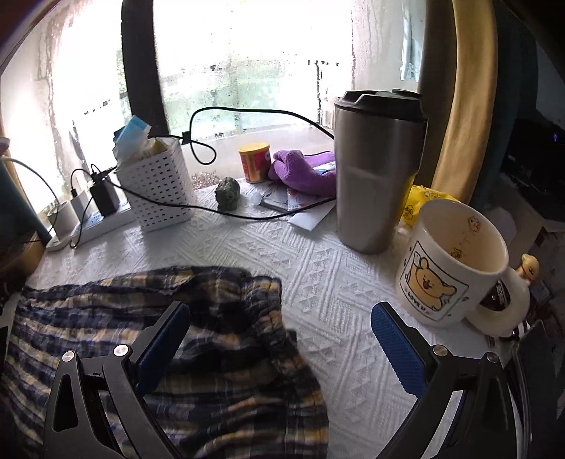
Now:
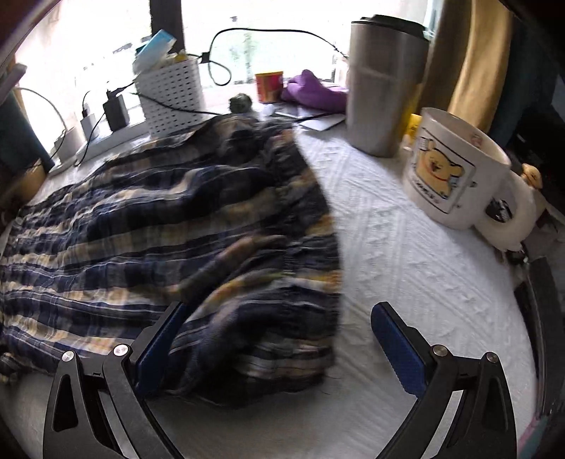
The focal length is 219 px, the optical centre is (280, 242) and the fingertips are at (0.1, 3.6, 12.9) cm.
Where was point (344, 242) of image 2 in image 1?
[333, 373]
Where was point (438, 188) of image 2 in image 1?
[429, 303]
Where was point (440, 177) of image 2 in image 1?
[432, 294]
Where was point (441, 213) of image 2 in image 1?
[432, 321]
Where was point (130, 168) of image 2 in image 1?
[126, 300]
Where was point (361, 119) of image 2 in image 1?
[351, 220]
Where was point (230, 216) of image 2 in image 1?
[232, 380]
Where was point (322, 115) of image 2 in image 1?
[312, 206]
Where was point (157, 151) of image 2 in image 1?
[147, 290]
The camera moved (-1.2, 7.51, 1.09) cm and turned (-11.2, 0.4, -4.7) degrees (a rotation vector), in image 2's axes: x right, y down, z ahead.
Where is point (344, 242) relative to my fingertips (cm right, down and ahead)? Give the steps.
Match in image 1: (333, 373)
Lens distortion: too large to triangulate
Estimated depth ≈ 15.0 cm
Right of the camera = (x - centre x) × depth / focal length = (344 - 280) × 15.0 / 219 = 4.4 cm
Down from the camera = (y - centre y) × depth / focal length = (242 - 242) × 15.0 / 219 = 0.0 cm
Offset = (right, down, depth) - fingertips = (4.4, 0.0, 15.0) - (0.1, 3.6, 12.9) = (4.3, -3.6, 2.1) cm
Between the fingers? no
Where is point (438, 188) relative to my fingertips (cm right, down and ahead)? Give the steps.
Match in image 1: (429, 303)
Lens distortion: too large to triangulate
Estimated depth ≈ 14.2 cm
Right of the camera ≈ 13.0 cm
Down from the camera ≈ -4.4 cm
Offset = (right, down, depth) - fingertips = (13.0, -4.4, 14.2) - (0.1, 3.6, 12.9) = (12.9, -8.0, 1.3) cm
Between the fingers? no
